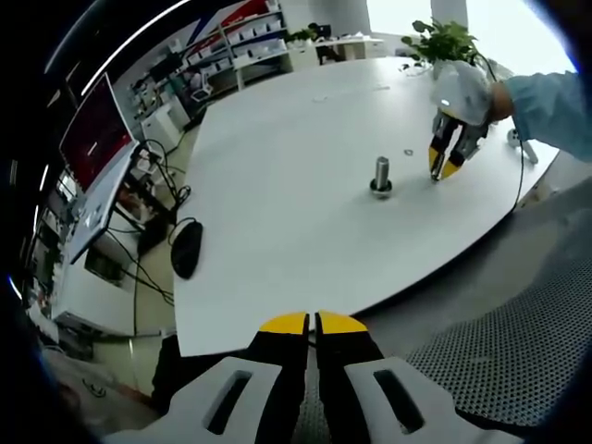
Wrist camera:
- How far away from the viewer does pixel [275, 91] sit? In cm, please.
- 70.9 cm.
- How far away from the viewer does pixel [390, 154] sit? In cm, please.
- 35.0 cm.
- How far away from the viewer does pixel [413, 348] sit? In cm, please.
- 17.9 cm.
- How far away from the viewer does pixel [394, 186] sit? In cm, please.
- 30.7 cm.
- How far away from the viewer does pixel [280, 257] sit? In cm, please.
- 28.4 cm.
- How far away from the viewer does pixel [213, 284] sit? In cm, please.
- 28.4 cm.
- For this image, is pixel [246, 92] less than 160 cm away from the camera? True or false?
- True.
